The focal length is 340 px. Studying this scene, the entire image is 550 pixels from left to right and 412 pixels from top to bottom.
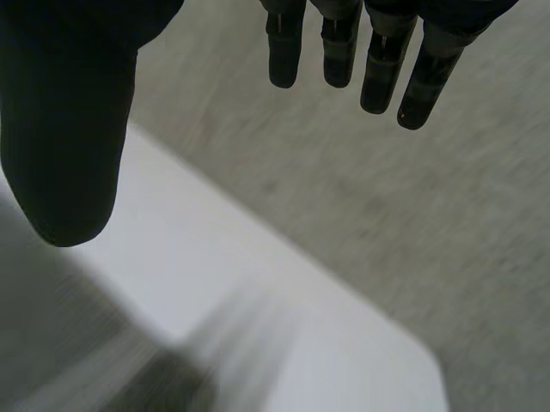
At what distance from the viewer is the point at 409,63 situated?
1.843ft

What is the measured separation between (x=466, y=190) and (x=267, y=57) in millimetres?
429

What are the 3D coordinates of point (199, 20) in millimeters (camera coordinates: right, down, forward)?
(-143, -364, 668)

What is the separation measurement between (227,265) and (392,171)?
33.3 centimetres

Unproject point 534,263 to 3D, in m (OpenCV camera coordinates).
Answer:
(0.433, 0.099, 0.554)

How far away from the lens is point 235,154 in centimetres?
69.4

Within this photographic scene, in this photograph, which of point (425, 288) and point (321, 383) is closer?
point (321, 383)

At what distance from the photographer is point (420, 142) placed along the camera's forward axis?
1.901 feet

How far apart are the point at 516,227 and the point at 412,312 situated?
231mm

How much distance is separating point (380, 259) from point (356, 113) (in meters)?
0.27

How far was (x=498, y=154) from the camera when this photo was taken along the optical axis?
21.42 inches

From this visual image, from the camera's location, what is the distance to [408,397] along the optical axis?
0.48 meters

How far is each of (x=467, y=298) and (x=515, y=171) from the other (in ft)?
0.76

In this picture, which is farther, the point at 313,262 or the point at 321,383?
the point at 313,262

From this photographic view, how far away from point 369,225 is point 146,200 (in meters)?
0.40

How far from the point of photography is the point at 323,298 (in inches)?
22.63

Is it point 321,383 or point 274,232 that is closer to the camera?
point 321,383

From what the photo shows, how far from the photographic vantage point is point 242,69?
659 mm

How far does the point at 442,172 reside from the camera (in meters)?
0.58

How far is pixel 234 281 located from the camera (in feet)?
1.58

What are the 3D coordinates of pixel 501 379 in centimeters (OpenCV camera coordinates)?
(41.3, 31.9, 60.4)
